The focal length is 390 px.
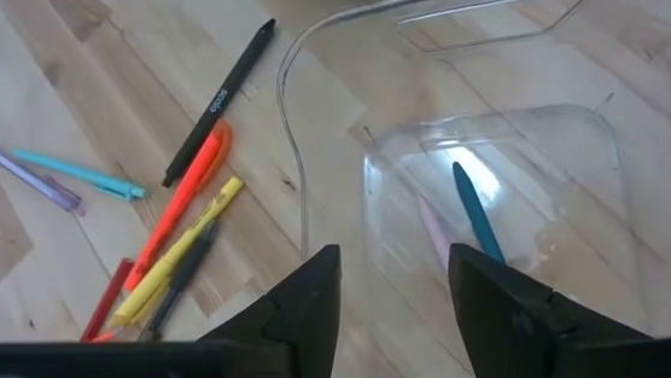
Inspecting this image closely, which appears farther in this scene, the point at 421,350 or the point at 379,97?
the point at 379,97

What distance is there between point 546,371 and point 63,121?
0.392m

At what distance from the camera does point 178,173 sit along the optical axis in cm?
29.1

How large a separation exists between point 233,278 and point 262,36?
0.567 ft

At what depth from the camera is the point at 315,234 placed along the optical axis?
0.255 m

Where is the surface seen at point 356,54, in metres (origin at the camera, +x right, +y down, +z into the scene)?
(0.015, -0.092, 0.270)

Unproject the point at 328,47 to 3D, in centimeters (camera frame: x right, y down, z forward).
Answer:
(-0.4, -10.0, 27.7)

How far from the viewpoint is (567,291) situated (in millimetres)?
206

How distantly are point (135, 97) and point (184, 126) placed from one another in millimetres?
56

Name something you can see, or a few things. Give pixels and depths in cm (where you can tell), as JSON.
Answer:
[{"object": "teal stick", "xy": [474, 213], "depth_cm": 22.6}, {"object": "clear tray", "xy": [331, 25]}]

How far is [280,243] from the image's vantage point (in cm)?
26.1

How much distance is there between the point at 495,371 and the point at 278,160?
216 millimetres

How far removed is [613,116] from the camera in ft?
0.703

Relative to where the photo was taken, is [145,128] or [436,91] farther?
[145,128]

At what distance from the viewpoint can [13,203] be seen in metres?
0.337

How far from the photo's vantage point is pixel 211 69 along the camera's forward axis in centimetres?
30.4

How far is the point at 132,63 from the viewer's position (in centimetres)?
32.8

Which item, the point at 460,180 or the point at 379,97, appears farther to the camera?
the point at 379,97
